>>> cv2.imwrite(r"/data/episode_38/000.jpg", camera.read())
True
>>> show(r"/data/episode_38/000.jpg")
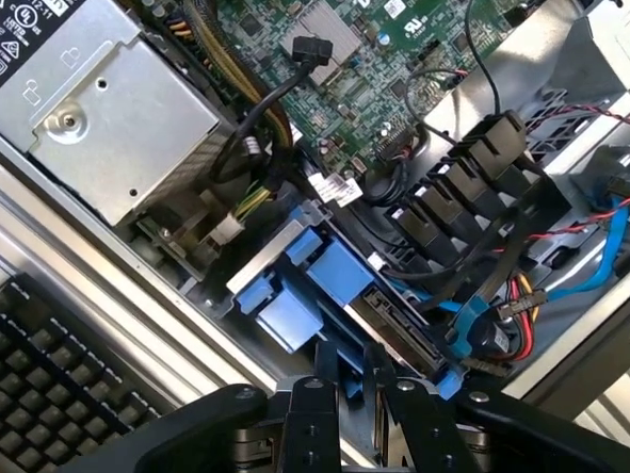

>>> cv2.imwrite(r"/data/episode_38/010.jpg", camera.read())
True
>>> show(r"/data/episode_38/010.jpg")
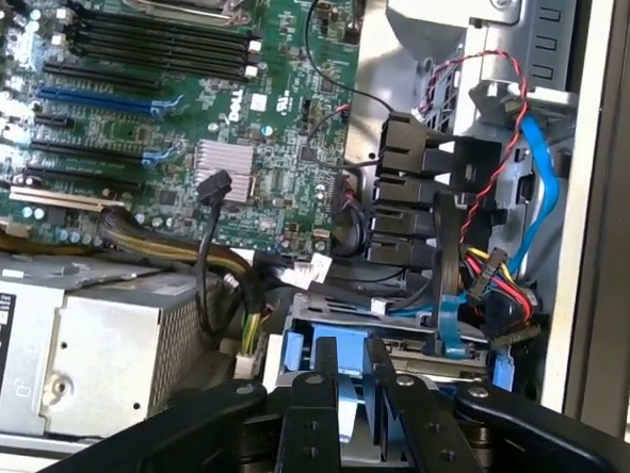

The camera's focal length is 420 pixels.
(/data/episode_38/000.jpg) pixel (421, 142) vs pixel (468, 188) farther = pixel (421, 142)
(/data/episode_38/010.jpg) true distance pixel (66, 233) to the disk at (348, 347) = 0.25 m
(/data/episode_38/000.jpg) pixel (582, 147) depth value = 0.26 m
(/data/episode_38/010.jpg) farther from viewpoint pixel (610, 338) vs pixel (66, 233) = pixel (66, 233)
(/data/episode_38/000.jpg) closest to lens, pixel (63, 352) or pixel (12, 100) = pixel (12, 100)
